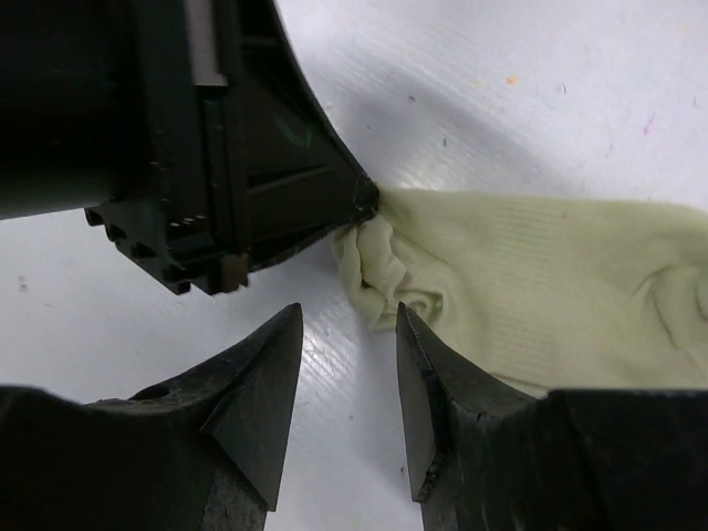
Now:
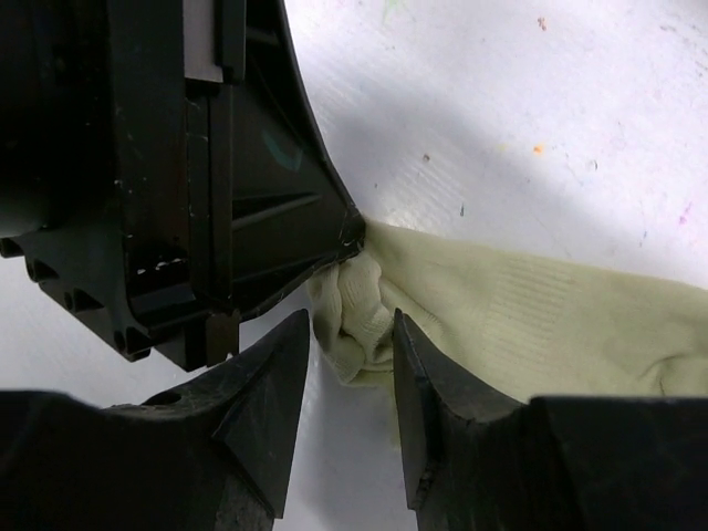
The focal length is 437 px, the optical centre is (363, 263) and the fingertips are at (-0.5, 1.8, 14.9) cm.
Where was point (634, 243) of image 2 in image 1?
[601, 157]
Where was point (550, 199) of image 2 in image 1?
[523, 125]
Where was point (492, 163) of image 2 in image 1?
[470, 97]
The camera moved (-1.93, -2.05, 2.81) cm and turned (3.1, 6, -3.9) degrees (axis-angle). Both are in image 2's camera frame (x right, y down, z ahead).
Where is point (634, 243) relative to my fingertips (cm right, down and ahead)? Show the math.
Same point in image 1: (601, 157)
Lens distortion: small
Corrected for the turn = (601, 157) rotated by (-3.1, -6, 3.9) degrees = (548, 200)
Disparity in x = 548 - 634 = -86 px
Pixels from centre = 548 - 363 = 185 px
Depth = (focal length * move right - pixels from centre * move ahead) / disparity = (437 * (-1.93) - 185 * 2.81) / (-86) = (-843.41 - 519.85) / (-86) = -1363.26 / (-86) = 15.9 cm
Right of the camera = (x - centre x) * depth / focal length = (634 - 363) * 15.9 / 437 = 9.9 cm
Down from the camera = (y - centre y) * depth / focal length = (243 - 263) * 15.9 / 437 = -0.7 cm
Offset = (right, down, depth) - fingertips = (9.9, -0.7, 15.9) - (-0.5, 1.8, 14.9) = (10.4, -2.5, 1.0) cm
Between the fingers? no
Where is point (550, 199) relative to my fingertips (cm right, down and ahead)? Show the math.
Same point in image 1: (523, 125)
Lens distortion: small
Corrected for the turn = (523, 125) rotated by (-3.1, -6, 3.9) degrees = (479, 164)
Disparity in x = 479 - 550 = -71 px
Pixels from centre = 479 - 363 = 116 px
Depth = (focal length * move right - pixels from centre * move ahead) / disparity = (437 * (-1.93) - 116 * 2.81) / (-71) = (-843.41 - 325.96) / (-71) = -1169.37 / (-71) = 16.5 cm
Right of the camera = (x - centre x) * depth / focal length = (550 - 363) * 16.5 / 437 = 7.1 cm
Down from the camera = (y - centre y) * depth / focal length = (199 - 263) * 16.5 / 437 = -2.4 cm
Offset = (right, down, depth) - fingertips = (7.1, -2.4, 16.5) - (-0.5, 1.8, 14.9) = (7.6, -4.2, 1.6) cm
Between the fingers? no
